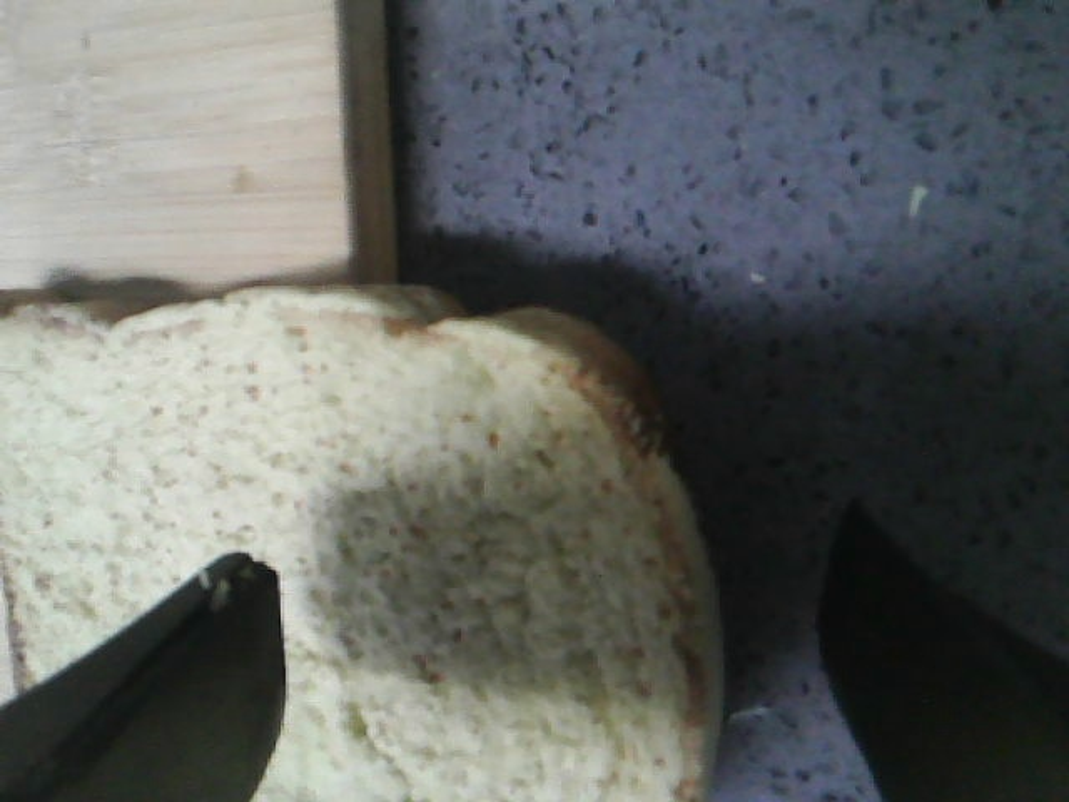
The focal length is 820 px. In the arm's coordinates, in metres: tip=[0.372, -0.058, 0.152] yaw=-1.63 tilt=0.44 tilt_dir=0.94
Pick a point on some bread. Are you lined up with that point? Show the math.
Bread: pixel (455, 485)
Where the gripper would land: (569, 586)
Offset right in the picture ~ -0.018 m
Offset up in the picture ~ 0.015 m
Picture right, in the arm's axes = (cos(yaw), sin(yaw)) = (cos(-1.63), sin(-1.63)) = (-0.059, -0.998)
Picture up, in the arm's axes = (-sin(yaw), cos(yaw)) = (0.998, -0.059)
Move = offset right * picture right + offset up * picture up = -0.018 * (-0.059, -0.998) + 0.015 * (0.998, -0.059) = (0.016, 0.017) m
Target = tip + move = (0.372, -0.058) + (0.016, 0.017) = (0.388, -0.041) m
Length of the move = sqrt(0.016**2 + 0.017**2) = 0.023 m
Lined up (within 0.02 m)? 0.023 >= 0.02, so no
